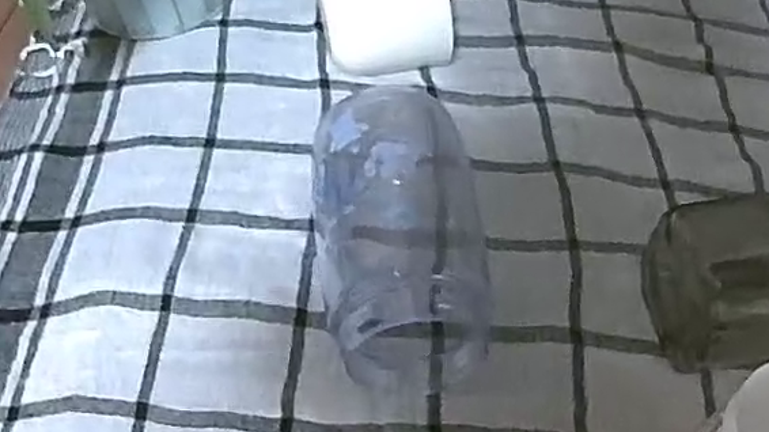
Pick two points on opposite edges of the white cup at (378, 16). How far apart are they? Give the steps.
True span ≈ 7.0 cm
Edges: (320, 25), (451, 5)
Apparent span = √((451 − 320)² + (25 − 5)²) = 133 px
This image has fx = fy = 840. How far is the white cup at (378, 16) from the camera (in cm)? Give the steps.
Distance from the camera = focal length × true span ÷ apparent span = 840 × 7.0 ÷ 133 = 44.2 cm
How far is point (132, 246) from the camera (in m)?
0.391
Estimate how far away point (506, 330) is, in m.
0.362
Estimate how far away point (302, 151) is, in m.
0.435
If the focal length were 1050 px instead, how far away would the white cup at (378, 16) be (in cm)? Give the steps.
Distance from the camera = focal length × true span ÷ apparent span = 1050 × 7.0 ÷ 133 = 55.3 cm
